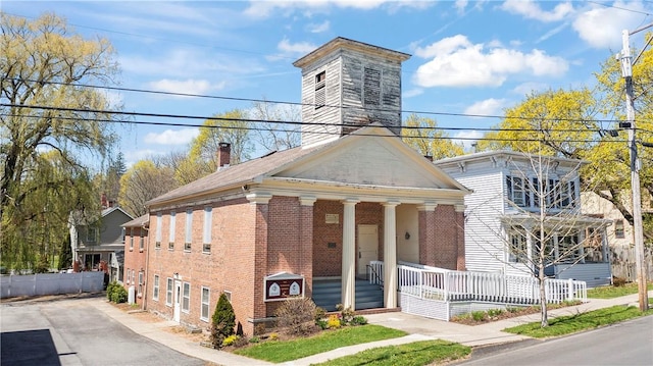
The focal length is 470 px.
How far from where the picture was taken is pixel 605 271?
93.8 feet

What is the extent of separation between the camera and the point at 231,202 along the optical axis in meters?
18.6

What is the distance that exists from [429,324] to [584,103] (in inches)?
1099

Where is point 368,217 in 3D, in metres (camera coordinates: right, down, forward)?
(2.04, 1.67, 22.67)

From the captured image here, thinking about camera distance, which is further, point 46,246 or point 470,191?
point 46,246

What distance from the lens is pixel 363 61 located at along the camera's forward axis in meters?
21.1

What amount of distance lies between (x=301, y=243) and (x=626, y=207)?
109 ft

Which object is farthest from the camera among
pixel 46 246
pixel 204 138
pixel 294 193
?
pixel 204 138

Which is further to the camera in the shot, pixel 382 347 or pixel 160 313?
pixel 160 313

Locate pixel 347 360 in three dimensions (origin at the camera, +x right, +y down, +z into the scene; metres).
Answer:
(0.53, 4.54, 12.05)

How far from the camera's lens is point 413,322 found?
16922 mm

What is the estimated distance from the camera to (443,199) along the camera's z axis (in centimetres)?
2130

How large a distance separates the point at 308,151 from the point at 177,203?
8.80m

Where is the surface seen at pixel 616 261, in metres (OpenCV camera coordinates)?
(18.70, 5.06, 30.39)

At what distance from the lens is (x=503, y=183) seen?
26766 millimetres

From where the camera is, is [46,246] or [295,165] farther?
[46,246]

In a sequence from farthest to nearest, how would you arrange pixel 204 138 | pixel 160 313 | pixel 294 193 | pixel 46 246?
pixel 204 138, pixel 46 246, pixel 160 313, pixel 294 193

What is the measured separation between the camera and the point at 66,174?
108 feet

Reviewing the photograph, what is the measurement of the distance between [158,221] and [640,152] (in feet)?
96.8

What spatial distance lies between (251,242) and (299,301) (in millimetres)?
2664

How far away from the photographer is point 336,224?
21562mm

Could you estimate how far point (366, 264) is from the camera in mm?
22375

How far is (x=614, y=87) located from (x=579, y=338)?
22750mm
